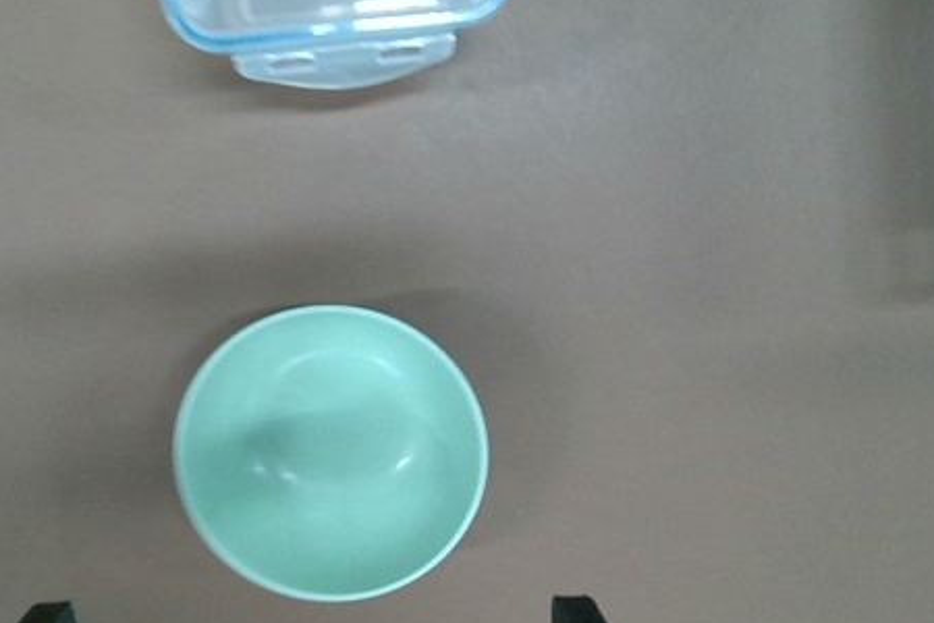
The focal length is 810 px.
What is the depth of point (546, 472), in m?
0.406
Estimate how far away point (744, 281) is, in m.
0.385
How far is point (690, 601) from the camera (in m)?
0.416
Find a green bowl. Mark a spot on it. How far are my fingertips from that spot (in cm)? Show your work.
Where the fingertips would meet: at (315, 613), depth ~ 16.4 cm
Green bowl: at (328, 430), depth ~ 39.9 cm
Ahead = object depth - fingertip depth = 39.9 - 16.4 = 23.5 cm
Right of the fingertips ~ -0.9 cm
Down from the fingertips ~ -0.5 cm
Total distance = sqrt(ahead**2 + right**2 + down**2) = sqrt(23.5**2 + (-0.9)**2 + (-0.5)**2) = 23.5 cm
